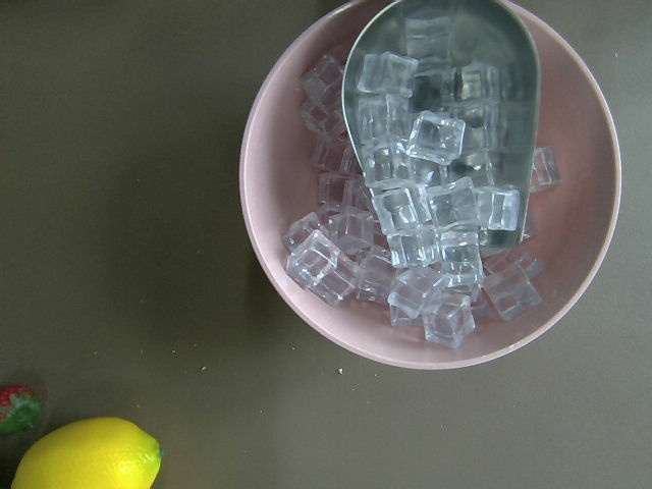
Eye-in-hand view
Operator: please estimate depth for point 499,89
(Unit: centimetres)
Robot: approx. 25 cm
Operator: How far is point 413,20 from point 467,312? (Unit: centimetres)
Robot: approx. 16 cm
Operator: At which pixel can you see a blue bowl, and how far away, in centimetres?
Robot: not in frame
